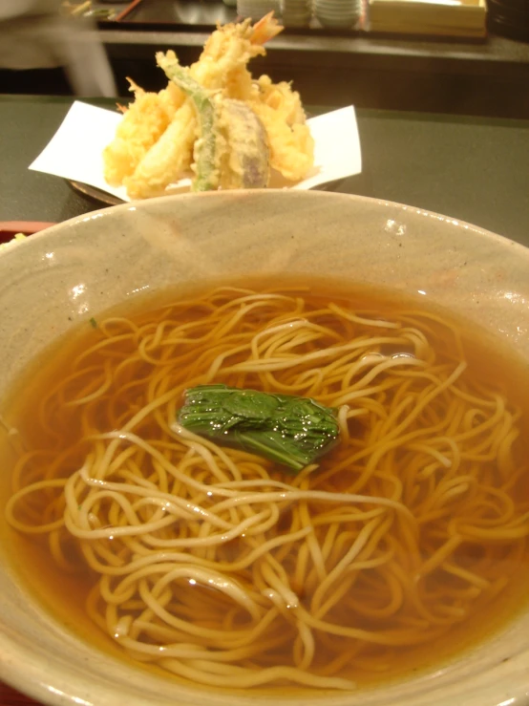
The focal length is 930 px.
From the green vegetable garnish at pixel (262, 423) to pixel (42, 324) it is 0.081 m.
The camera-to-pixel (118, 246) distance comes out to 0.315 m.
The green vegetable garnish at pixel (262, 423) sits 0.283 m from the camera.
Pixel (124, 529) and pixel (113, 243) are 0.100 m apart.
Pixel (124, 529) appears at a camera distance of 0.267 m.
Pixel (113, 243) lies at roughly 0.313 m from the camera.
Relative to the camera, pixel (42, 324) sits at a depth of 0.304 m.
